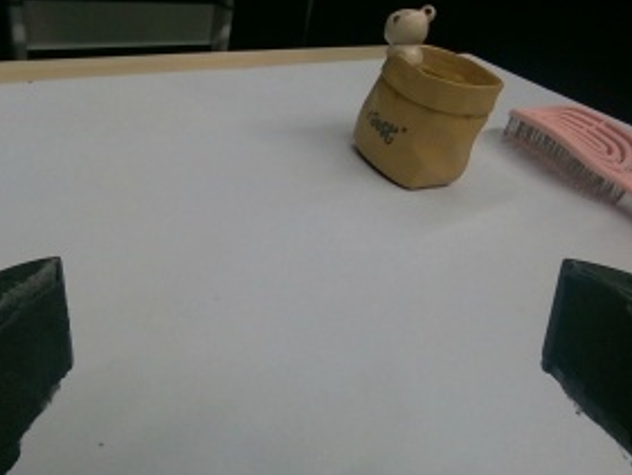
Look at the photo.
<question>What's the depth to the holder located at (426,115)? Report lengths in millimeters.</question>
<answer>317 millimetres.</answer>
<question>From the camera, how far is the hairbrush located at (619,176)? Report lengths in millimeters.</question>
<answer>399 millimetres.</answer>
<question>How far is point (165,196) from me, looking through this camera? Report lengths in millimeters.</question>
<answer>275 millimetres.</answer>
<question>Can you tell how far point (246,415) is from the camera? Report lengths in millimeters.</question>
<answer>180 millimetres.</answer>
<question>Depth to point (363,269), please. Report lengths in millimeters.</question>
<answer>268 millimetres.</answer>
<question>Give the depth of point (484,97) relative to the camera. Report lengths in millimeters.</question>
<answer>316 millimetres.</answer>
